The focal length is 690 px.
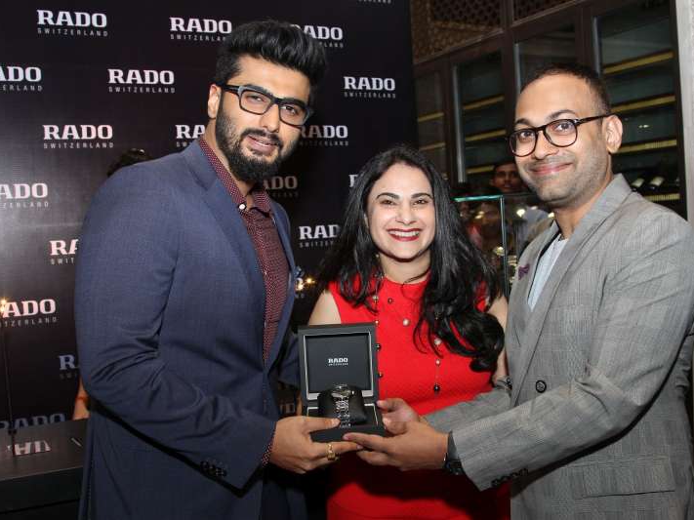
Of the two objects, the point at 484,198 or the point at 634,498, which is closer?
the point at 634,498

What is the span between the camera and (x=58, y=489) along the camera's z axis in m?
1.89

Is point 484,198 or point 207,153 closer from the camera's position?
point 207,153

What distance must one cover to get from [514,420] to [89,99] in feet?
9.53

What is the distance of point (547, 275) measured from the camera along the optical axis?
1.86 m

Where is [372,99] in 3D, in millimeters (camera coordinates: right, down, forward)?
(156, -985, 4240)

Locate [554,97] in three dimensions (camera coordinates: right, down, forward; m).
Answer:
(0.52, -0.41, 1.72)

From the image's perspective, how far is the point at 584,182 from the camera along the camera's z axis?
1.70 meters

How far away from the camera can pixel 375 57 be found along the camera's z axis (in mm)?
4252

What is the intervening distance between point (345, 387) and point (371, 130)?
8.73 ft

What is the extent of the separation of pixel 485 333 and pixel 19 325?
2470 millimetres

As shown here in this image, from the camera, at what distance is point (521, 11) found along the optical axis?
578 centimetres

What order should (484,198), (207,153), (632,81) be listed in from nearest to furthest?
(207,153)
(484,198)
(632,81)

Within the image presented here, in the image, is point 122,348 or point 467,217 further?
point 467,217

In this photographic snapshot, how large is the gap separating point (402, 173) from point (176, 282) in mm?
944

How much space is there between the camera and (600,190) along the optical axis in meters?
1.74

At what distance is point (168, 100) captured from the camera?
3.75m

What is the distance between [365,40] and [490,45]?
2.30 metres

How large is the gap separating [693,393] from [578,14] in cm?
290

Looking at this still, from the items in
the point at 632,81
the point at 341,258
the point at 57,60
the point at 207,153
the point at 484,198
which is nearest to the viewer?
the point at 207,153

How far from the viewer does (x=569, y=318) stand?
5.10ft

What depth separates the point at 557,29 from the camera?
5.42 meters

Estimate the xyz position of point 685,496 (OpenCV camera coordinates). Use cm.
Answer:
(75, 52, 152)
